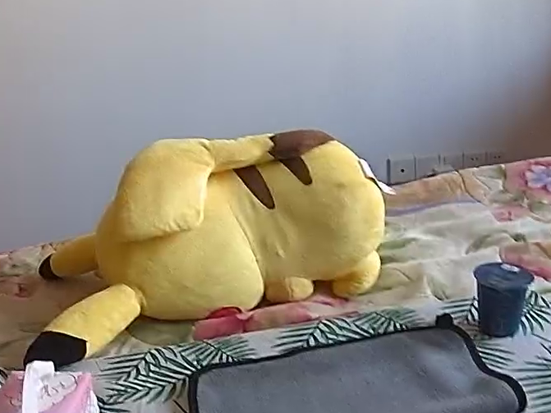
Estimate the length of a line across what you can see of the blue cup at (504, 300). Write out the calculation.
True span ≈ 7.9 cm
Endpoints: (504, 263), (504, 337)
Apparent span = 337 - 263 = 74 px
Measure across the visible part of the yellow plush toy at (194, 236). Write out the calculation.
True span ≈ 21.6 cm
Endpoints: (171, 140), (212, 310)
Apparent span = √((212 - 171)² + (310 - 140)²) = 175 px
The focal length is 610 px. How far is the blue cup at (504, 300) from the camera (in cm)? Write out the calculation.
Depth = focal length × true span / apparent span = 610 × 7.9 / 74 = 65.1 cm
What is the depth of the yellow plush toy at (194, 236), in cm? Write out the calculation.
Depth = focal length × true span / apparent span = 610 × 21.6 / 175 = 75.3 cm
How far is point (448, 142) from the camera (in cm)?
175.7
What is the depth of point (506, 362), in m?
0.583
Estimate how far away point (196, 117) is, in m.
1.631
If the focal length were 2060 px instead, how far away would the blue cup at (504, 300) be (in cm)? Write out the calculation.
Depth = focal length × true span / apparent span = 2060 × 7.9 / 74 = 219.9 cm
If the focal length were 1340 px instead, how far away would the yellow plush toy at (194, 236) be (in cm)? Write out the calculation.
Depth = focal length × true span / apparent span = 1340 × 21.6 / 175 = 165.4 cm
